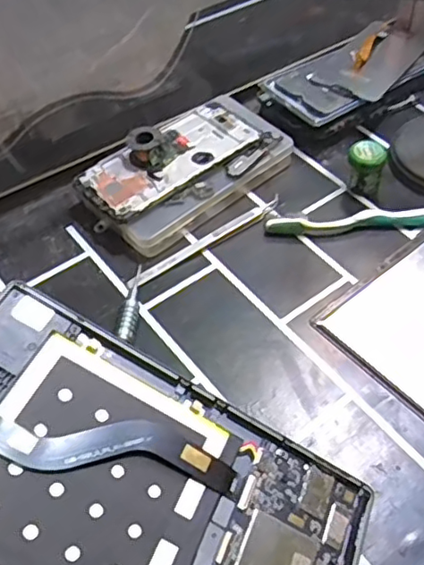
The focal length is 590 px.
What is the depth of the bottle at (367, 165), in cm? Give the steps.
Edges: (368, 139), (368, 198)
Real size across the line of sight ≈ 5.1 cm
Size in the image = 198 − 139 = 59 px
Distance = focal length × real size ÷ size in the image = 590 × 5.1 ÷ 59 = 51.0 cm
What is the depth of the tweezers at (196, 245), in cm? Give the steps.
Edges: (128, 285), (278, 202)
Real size across the line of sight ≈ 13.9 cm
Size in the image = √((278 − 128)² + (285 − 202)²) = 171 px
Distance = focal length × real size ÷ size in the image = 590 × 13.9 ÷ 171 = 48.0 cm
